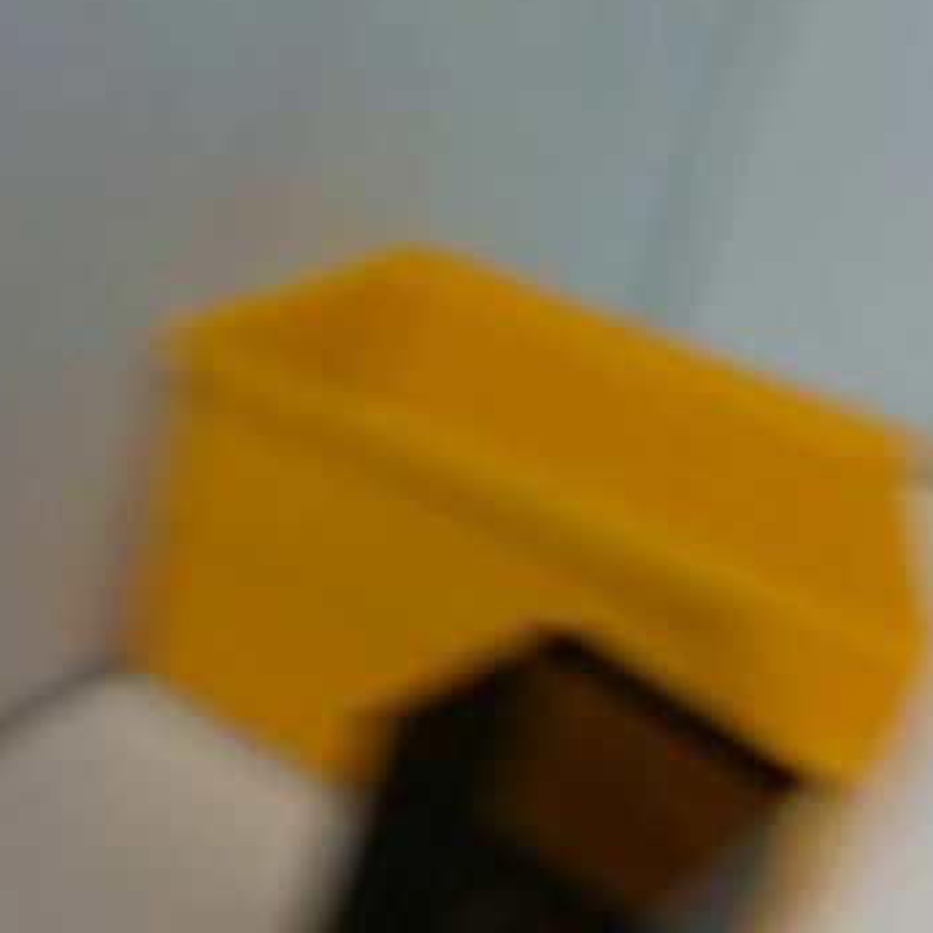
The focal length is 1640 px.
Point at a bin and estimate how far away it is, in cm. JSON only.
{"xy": [434, 461], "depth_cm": 44.1}
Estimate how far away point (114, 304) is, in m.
0.410
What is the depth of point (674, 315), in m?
0.849
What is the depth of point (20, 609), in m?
0.421
